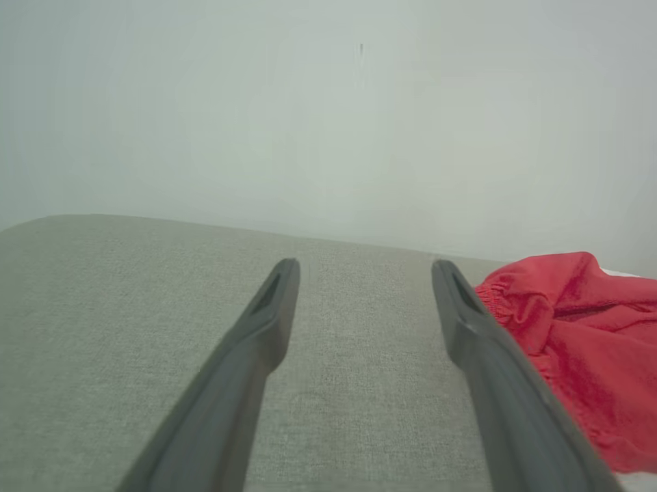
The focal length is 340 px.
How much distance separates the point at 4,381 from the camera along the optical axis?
0.204 meters

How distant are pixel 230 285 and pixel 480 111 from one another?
0.480 metres

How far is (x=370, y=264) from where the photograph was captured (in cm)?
38.9

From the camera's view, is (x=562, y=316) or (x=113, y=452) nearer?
(x=113, y=452)

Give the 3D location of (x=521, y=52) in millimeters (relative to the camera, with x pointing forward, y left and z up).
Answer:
(495, -300, 303)

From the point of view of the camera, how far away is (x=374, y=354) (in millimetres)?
252

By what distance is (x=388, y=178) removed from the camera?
22.81 inches

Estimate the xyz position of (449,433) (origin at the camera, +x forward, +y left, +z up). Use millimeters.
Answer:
(201, -78, -122)

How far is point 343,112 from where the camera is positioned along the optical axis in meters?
0.535

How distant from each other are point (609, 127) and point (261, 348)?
0.724 metres

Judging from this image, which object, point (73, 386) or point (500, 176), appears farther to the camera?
point (500, 176)

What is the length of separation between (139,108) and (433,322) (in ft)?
1.763

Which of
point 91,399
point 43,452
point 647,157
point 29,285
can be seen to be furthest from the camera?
point 647,157

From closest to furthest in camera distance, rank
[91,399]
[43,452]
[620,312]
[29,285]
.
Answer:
[43,452] < [91,399] < [620,312] < [29,285]

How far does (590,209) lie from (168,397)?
74.4 centimetres

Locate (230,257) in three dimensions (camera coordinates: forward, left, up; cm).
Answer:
(35.9, 10.2, -1.2)

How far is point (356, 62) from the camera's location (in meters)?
0.505

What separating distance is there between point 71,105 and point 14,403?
50.8 cm

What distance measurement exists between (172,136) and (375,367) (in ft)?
1.635

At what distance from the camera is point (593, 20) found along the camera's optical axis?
18.60 inches

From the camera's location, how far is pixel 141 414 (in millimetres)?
193

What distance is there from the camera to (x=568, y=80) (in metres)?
0.508

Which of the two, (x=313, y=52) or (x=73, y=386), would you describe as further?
(x=313, y=52)
